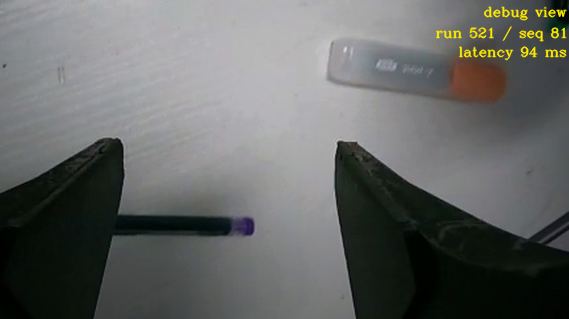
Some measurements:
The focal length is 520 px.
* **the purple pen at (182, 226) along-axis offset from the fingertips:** 0.02 m
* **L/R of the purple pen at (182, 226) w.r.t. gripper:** Left
